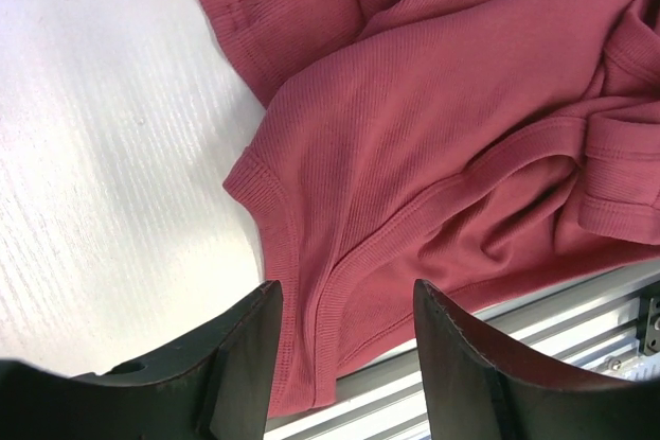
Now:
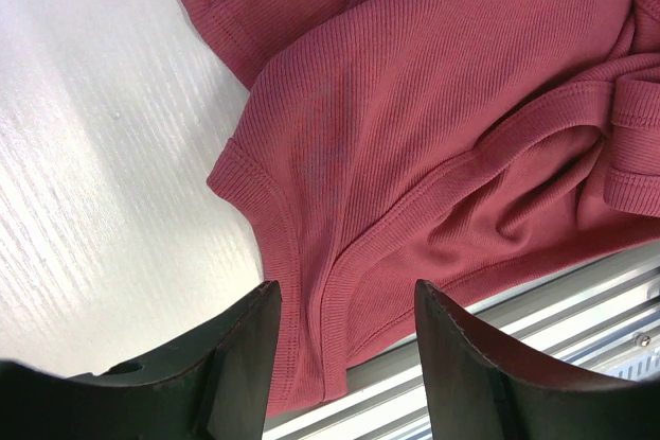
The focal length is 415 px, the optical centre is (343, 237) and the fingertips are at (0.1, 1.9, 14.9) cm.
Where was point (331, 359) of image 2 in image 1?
[322, 365]
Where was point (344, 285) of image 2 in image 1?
[340, 293]
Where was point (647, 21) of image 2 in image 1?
[615, 69]
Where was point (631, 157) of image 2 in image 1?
[603, 185]
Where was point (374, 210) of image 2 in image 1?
[372, 222]
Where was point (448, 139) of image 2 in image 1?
[441, 161]
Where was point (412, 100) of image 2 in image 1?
[411, 123]
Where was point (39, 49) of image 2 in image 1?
[79, 56]
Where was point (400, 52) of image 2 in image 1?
[404, 81]
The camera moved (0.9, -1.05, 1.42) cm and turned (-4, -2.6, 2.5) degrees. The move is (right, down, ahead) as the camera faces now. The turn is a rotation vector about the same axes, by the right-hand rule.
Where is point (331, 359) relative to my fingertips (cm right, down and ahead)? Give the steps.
Match in image 1: (322, 365)
Lens distortion: small
Corrected for the turn = (322, 365) rotated by (4, 2.6, -2.5) degrees = (346, 334)
Parallax in y = 334 - 359 = -25 px
Pixels from centre = 334 - 237 = 97 px
Depth = (focal length · move down - pixels from centre · move ahead) / parallax = (415 · (-1.05) - 97 · 1.42) / (-25) = (-435.75 - 137.74) / (-25) = -573.49 / (-25) = 22.9 cm
Right of the camera = (x - centre x) · depth / focal length = (331 - 343) · 22.9 / 415 = -0.7 cm
Down from the camera = (y - centre y) · depth / focal length = (359 - 237) · 22.9 / 415 = 6.7 cm
Offset = (right, down, depth) - fingertips = (-0.7, 6.7, 22.9) - (0.1, 1.9, 14.9) = (-0.8, 4.8, 8.0) cm
Between the fingers? no
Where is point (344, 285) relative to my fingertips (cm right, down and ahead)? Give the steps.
Match in image 1: (340, 293)
Lens distortion: small
Corrected for the turn = (340, 293) rotated by (4, 2.6, -2.5) degrees = (361, 263)
Parallax in y = 263 - 285 = -22 px
Pixels from centre = 263 - 237 = 26 px
Depth = (focal length · move down - pixels from centre · move ahead) / parallax = (415 · (-1.05) - 26 · 1.42) / (-22) = (-435.75 - 36.92) / (-22) = -472.67 / (-22) = 21.5 cm
Right of the camera = (x - centre x) · depth / focal length = (344 - 343) · 21.5 / 415 = 0.1 cm
Down from the camera = (y - centre y) · depth / focal length = (285 - 237) · 21.5 / 415 = 2.5 cm
Offset = (right, down, depth) - fingertips = (0.1, 2.5, 21.5) - (0.1, 1.9, 14.9) = (0.0, 0.6, 6.6) cm
Between the fingers? no
